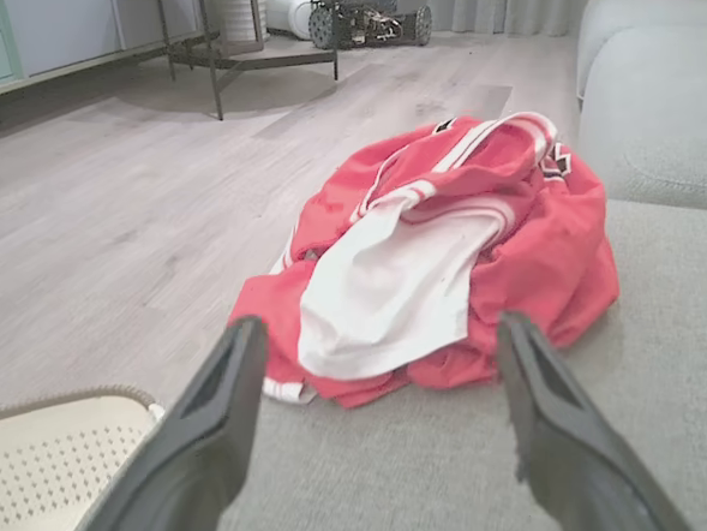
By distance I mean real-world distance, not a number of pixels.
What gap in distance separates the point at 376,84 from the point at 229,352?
8.311 ft

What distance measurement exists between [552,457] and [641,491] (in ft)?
0.047

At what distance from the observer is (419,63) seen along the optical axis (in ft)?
9.354

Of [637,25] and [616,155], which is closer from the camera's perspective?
[616,155]

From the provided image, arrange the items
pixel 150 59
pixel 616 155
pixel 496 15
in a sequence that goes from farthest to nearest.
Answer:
1. pixel 496 15
2. pixel 150 59
3. pixel 616 155

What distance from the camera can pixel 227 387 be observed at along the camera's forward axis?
8.7 cm

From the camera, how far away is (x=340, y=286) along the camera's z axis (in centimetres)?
29.1

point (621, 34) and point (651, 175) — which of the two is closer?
point (651, 175)

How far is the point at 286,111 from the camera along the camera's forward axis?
7.060ft

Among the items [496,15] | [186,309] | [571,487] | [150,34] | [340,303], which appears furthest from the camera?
[496,15]

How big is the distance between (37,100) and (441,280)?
2.574 m

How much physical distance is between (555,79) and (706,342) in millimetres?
2473

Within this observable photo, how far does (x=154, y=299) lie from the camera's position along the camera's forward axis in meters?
1.086

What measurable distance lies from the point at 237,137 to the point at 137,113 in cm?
51.2

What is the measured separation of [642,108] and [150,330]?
2.793ft

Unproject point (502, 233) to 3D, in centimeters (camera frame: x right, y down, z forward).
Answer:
(7.8, -1.7, 30.7)

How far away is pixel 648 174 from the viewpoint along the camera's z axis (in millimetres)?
671

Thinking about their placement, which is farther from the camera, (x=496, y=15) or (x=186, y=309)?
(x=496, y=15)

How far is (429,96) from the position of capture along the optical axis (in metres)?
2.311

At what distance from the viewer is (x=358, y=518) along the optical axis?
246mm

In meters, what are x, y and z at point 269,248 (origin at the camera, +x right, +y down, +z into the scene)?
(-0.174, -0.036, 1.236)

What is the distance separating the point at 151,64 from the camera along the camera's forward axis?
2.928 m

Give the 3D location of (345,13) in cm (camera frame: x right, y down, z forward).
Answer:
(-4.3, -136.1, 320.6)
